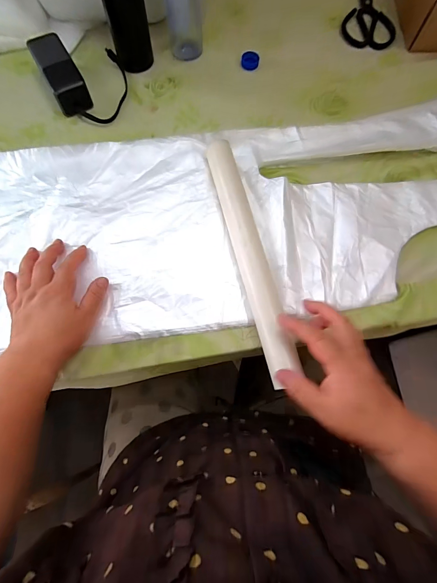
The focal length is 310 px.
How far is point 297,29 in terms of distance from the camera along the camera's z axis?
1.876 feet

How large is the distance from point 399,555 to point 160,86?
0.659 metres

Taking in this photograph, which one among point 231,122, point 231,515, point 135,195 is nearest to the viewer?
point 231,515

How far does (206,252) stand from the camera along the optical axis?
444mm

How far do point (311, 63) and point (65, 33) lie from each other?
0.454 metres

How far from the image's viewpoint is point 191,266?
43.8 cm

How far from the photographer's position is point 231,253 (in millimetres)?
440

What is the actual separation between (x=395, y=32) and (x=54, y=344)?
778 millimetres

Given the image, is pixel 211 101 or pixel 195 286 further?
pixel 211 101

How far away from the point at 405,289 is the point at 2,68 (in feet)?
2.458

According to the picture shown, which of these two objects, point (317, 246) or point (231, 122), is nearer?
point (317, 246)

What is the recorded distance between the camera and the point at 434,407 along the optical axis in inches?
33.16

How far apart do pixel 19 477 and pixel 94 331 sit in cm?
16.6

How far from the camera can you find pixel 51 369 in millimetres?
348

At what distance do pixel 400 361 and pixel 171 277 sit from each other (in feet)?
2.844

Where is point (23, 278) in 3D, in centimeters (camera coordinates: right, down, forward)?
(-25.3, -1.7, 39.8)

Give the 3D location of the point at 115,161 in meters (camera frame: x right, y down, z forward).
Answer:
(-0.160, -0.202, 0.471)

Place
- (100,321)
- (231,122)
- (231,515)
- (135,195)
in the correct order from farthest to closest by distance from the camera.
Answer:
1. (231,122)
2. (135,195)
3. (100,321)
4. (231,515)

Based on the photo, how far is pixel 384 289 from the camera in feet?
1.419

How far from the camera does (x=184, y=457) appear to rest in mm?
347

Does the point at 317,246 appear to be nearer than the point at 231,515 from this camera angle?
No

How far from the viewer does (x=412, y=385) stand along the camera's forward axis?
3.012 feet

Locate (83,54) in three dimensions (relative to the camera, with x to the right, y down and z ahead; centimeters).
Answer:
(-24.2, -42.4, 54.0)
